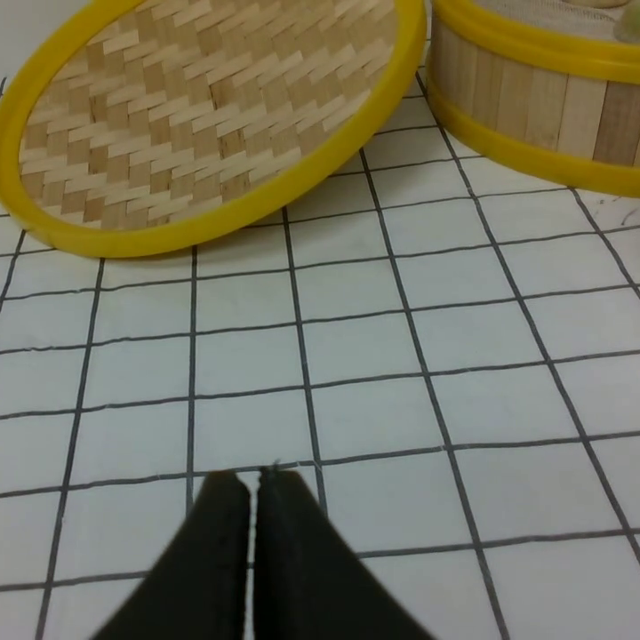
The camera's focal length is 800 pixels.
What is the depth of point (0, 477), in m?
0.307
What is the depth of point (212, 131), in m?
0.454
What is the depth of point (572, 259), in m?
0.369
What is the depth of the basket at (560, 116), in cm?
38.9
